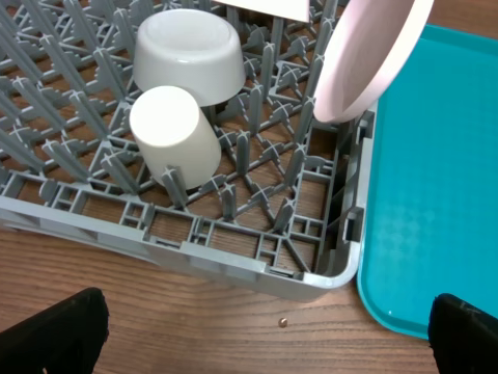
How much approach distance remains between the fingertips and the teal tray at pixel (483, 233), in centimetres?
Around 25.3 cm to go.
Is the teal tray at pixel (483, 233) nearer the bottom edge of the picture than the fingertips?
No.
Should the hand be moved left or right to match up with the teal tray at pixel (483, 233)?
Right!
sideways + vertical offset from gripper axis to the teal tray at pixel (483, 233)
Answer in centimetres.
The gripper should go 24.6 cm right and 14.4 cm down.
